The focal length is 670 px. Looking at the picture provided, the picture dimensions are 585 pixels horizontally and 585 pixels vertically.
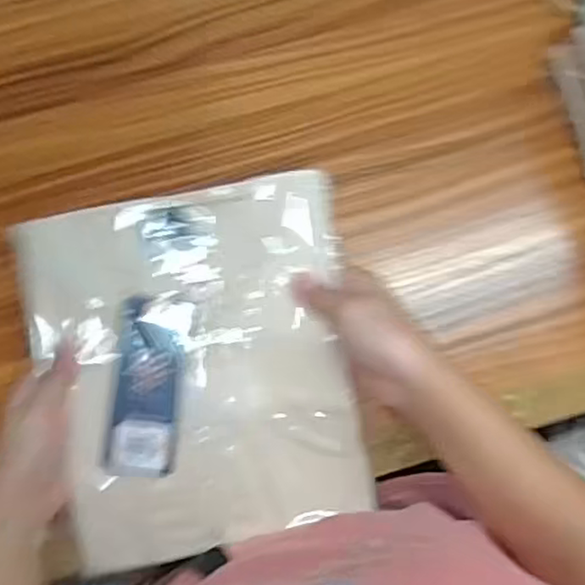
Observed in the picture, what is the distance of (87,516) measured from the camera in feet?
1.513

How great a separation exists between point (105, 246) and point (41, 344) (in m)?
0.080

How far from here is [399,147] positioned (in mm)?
543

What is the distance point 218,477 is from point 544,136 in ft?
1.187

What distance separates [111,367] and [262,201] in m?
0.156

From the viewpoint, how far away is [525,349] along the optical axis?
0.505m

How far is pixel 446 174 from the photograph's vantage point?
1.762ft

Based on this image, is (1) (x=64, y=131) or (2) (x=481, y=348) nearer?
(2) (x=481, y=348)

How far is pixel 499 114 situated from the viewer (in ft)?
1.766

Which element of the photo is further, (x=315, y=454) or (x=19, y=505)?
(x=315, y=454)

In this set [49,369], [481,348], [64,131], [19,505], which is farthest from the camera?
[64,131]

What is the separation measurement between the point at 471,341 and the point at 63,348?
29.6cm

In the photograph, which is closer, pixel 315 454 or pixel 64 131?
pixel 315 454

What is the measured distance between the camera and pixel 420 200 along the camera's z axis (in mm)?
534

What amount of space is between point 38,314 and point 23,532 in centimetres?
14.1

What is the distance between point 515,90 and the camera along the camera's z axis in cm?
53.7

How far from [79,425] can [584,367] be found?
0.377 meters

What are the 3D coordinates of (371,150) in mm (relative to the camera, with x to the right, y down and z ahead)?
(64, -113, 542)

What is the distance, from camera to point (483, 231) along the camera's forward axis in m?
0.523

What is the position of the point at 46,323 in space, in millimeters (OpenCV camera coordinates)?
(-166, 21, 460)

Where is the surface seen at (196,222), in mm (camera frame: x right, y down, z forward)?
(-68, -49, 482)

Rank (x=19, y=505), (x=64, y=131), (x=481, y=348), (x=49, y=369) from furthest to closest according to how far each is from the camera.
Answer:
1. (x=64, y=131)
2. (x=481, y=348)
3. (x=49, y=369)
4. (x=19, y=505)

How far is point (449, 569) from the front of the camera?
0.841ft
